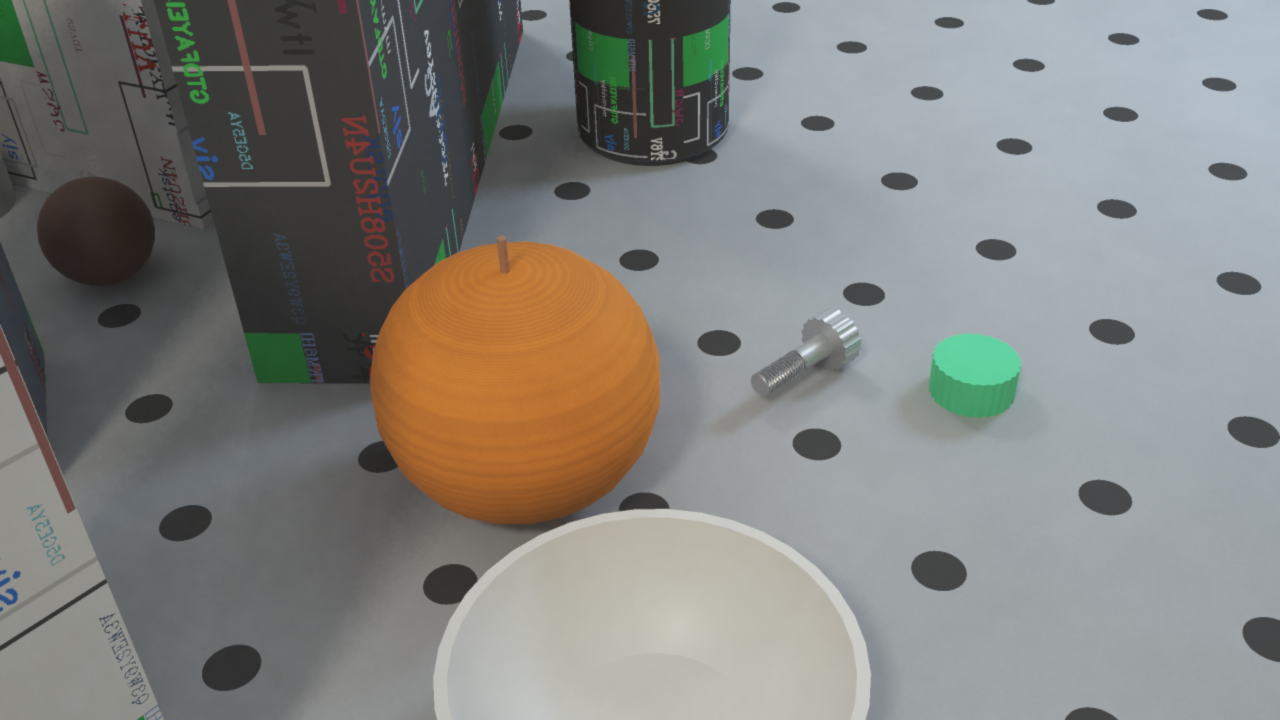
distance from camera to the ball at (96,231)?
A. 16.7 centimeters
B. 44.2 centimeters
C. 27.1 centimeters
B. 44.2 centimeters
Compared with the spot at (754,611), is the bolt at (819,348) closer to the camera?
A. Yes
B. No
B. No
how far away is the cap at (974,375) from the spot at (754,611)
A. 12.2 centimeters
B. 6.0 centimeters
A. 12.2 centimeters
